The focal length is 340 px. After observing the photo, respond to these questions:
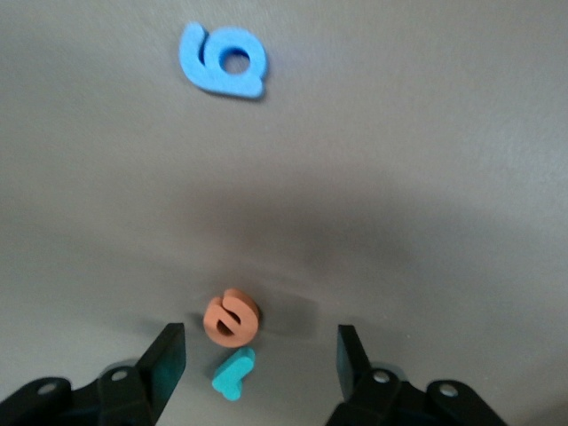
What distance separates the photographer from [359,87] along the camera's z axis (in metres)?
0.142

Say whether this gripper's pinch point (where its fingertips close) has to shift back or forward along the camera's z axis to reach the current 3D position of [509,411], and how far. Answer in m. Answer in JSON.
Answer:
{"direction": "forward", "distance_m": 0.021}

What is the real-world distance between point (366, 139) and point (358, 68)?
1.14 inches

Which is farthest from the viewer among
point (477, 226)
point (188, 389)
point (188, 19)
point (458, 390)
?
point (188, 389)

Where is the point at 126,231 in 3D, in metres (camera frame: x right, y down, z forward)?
(-0.073, 0.008, 0.156)

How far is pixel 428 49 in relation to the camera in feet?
0.454

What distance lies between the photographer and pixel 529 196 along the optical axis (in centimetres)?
15.4

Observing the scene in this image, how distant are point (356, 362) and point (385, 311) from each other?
0.054 m

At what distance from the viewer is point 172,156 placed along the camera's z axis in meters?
0.148

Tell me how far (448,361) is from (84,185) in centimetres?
19.6

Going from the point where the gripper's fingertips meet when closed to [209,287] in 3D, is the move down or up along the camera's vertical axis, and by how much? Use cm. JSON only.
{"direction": "up", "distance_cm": 2.5}

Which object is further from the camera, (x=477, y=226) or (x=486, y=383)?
(x=486, y=383)

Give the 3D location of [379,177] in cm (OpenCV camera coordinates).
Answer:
(4.1, -1.6, 15.1)

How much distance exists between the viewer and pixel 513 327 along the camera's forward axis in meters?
0.172

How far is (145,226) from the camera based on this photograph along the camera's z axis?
15.6 centimetres

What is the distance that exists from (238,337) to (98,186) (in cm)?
9.4

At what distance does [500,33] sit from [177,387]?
0.222m

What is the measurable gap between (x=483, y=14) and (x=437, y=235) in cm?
9.3

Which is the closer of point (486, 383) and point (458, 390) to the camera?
point (458, 390)

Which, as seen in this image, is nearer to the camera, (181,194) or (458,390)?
(458,390)

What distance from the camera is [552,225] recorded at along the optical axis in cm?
15.8

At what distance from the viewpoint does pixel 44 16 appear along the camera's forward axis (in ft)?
0.436

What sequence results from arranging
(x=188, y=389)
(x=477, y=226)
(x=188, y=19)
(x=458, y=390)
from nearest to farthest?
(x=458, y=390), (x=188, y=19), (x=477, y=226), (x=188, y=389)

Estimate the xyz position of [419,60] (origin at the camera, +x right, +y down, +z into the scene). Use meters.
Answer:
(0.054, -0.063, 0.139)

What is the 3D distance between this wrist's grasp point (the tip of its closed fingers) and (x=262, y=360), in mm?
19

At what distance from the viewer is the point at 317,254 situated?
16.0cm

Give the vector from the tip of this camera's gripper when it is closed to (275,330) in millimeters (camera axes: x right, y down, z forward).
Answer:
(5, -2, 7)
